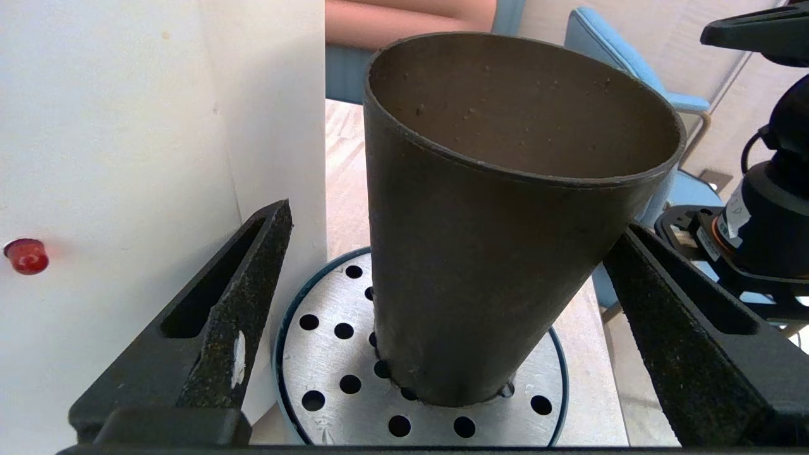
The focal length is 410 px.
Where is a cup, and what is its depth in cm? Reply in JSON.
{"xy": [493, 253], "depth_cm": 9.0}
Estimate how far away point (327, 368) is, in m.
0.164
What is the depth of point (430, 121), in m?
0.125
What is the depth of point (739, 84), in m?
1.099
